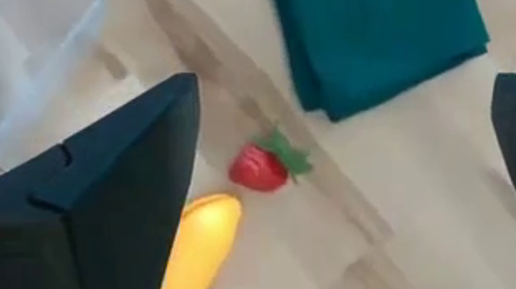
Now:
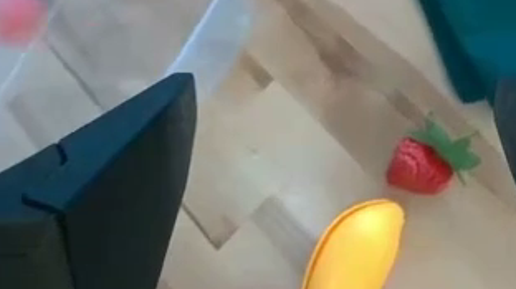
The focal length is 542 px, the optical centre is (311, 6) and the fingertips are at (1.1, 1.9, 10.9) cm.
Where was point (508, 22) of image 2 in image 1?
[353, 46]
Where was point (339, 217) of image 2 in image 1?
[189, 207]
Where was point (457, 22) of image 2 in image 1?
[310, 40]
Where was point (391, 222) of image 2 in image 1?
[230, 214]
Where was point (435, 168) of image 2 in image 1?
[274, 171]
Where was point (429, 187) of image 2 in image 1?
[267, 186]
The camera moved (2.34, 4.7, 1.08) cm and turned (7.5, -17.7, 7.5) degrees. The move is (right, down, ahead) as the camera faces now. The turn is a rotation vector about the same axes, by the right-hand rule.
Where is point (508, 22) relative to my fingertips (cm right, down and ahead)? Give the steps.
Match in image 1: (353, 46)
Lens distortion: small
With the camera's turn undone = (353, 46) rotated by (-7.5, 17.7, -7.5) degrees = (544, 107)
Shift in y = 107 - 22 = 85 px
Pixels from centre = 107 - 6 = 101 px
Depth = (focal length * move down - pixels from centre * move ahead) / shift = (542 * 4.7 - 101 * 1.08) / 85 = (2547.4 - 109.08) / 85 = 2438.32 / 85 = 28.7 cm
Right of the camera = (x - centre x) * depth / focal length = (508 - 311) * 28.7 / 542 = 10.4 cm
Down from the camera = (y - centre y) * depth / focal length = (22 - 6) * 28.7 / 542 = 0.8 cm
Offset = (right, down, depth) - fingertips = (10.4, 0.8, 28.7) - (1.1, 1.9, 10.9) = (9.3, -1.1, 17.8) cm
If I closed now, would that point be between the fingertips? no
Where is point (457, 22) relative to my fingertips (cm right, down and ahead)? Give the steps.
Match in image 1: (310, 40)
Lens distortion: small
With the camera's turn undone = (310, 40) rotated by (-7.5, 17.7, -7.5) degrees = (494, 105)
Shift in y = 105 - 22 = 83 px
Pixels from centre = 105 - 6 = 99 px
Depth = (focal length * move down - pixels from centre * move ahead) / shift = (542 * 4.7 - 99 * 1.08) / 83 = (2547.4 - 106.92) / 83 = 2440.48 / 83 = 29.4 cm
Right of the camera = (x - centre x) * depth / focal length = (457 - 311) * 29.4 / 542 = 7.9 cm
Down from the camera = (y - centre y) * depth / focal length = (22 - 6) * 29.4 / 542 = 0.9 cm
Offset = (right, down, depth) - fingertips = (7.9, 0.9, 29.4) - (1.1, 1.9, 10.9) = (6.8, -1.0, 18.5) cm
If I closed now, would that point be between the fingertips? no
